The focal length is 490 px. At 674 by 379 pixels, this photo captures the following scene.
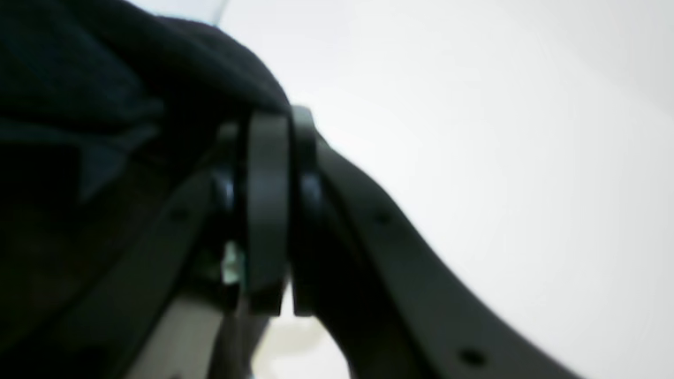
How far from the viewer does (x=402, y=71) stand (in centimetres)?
18.8

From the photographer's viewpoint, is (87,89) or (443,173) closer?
(87,89)

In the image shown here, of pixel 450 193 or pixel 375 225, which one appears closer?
pixel 375 225

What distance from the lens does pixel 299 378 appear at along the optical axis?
184mm

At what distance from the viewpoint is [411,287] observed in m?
0.070

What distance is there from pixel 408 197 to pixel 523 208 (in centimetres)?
6.8

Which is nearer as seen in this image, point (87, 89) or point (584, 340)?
point (87, 89)

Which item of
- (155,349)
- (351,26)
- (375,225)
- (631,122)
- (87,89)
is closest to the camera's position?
(155,349)

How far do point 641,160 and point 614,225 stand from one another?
38mm

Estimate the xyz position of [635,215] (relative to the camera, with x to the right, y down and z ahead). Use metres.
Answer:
(0.159, 0.014, 0.283)

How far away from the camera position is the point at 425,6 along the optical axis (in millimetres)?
189

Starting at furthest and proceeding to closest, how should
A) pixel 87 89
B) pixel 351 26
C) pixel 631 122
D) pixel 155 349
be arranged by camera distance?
pixel 631 122 > pixel 351 26 > pixel 87 89 > pixel 155 349

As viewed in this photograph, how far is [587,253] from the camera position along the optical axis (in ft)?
0.874

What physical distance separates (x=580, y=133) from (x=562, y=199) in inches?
1.28

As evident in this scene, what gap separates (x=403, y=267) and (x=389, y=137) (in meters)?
0.120

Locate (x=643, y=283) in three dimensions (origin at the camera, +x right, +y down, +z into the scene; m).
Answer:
(0.172, 0.053, 0.298)

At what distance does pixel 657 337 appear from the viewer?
0.316 meters

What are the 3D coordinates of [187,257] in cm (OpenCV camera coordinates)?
(-2.4, 1.1, 7.4)

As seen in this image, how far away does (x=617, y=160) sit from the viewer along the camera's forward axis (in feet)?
0.875

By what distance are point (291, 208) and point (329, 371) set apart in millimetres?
115

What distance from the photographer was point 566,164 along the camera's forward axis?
246 mm

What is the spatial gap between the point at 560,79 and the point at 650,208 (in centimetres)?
10.8

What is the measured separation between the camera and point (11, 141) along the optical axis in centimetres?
11.1
